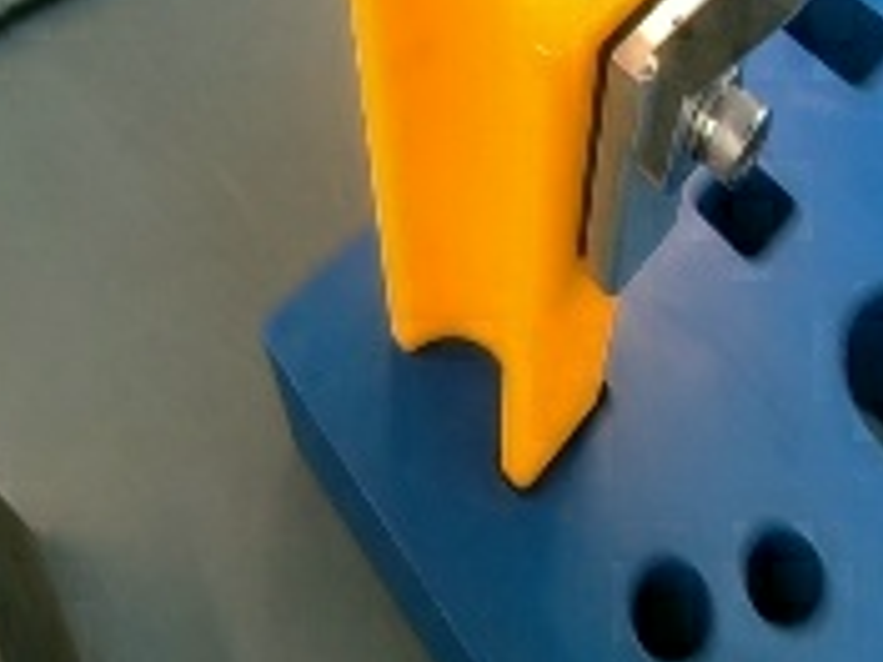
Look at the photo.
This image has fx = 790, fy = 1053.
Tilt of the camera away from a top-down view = 31 deg
